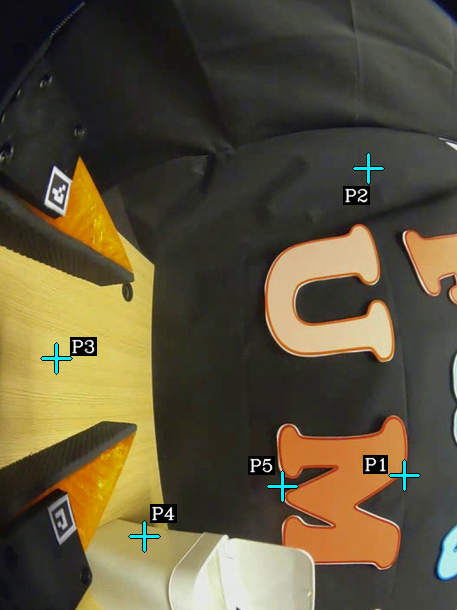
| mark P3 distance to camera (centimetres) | 37.2 |
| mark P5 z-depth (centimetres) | 45.8 |
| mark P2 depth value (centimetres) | 54.8 |
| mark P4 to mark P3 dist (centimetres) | 34.4 |
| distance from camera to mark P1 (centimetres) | 36.6 |
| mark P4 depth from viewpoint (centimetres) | 33.2 |
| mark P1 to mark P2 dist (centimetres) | 69.9 |
